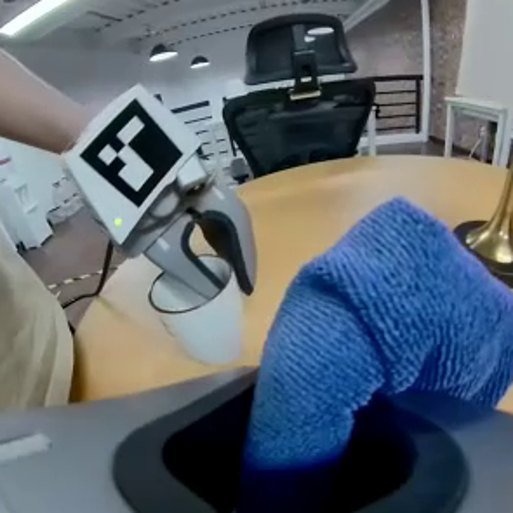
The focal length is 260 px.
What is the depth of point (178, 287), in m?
0.24
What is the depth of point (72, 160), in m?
0.12
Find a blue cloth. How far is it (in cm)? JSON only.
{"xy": [393, 313], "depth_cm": 6.9}
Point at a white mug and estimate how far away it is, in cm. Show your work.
Location: (204, 326)
Edges: (168, 329), (241, 299)
Size in pixels = √((241 − 168)² + (329 − 299)²) = 79 px
True size ≈ 7.1 cm
Distance = focal length × true size / size in pixels = 260 × 7.1 / 79 = 23.4 cm
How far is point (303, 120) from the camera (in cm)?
84.3
